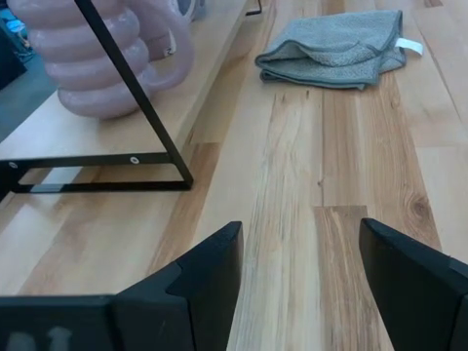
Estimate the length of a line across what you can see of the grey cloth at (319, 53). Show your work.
True size ≈ 16.7 cm
Endpoints: (255, 58), (398, 47)
Apparent size = √((398 - 255)² + (58 - 47)²) = 143 px
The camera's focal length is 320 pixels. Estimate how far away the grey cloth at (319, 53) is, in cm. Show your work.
Distance = focal length · true size / apparent size = 320 · 16.7 / 143 = 37.4 cm
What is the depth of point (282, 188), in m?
0.264
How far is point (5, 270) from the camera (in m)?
0.258
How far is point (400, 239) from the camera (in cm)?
8.7
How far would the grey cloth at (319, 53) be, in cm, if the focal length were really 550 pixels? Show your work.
Distance = focal length · true size / apparent size = 550 · 16.7 / 143 = 64.2 cm
